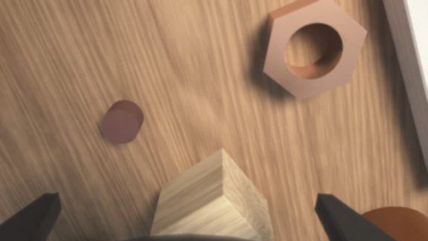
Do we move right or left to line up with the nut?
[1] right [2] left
1
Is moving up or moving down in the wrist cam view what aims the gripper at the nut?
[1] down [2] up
2
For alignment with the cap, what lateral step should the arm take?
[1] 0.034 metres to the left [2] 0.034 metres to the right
1
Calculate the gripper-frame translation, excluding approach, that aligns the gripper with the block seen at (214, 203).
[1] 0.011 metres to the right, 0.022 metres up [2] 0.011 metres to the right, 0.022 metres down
2
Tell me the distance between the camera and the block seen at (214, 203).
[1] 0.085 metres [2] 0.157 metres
2
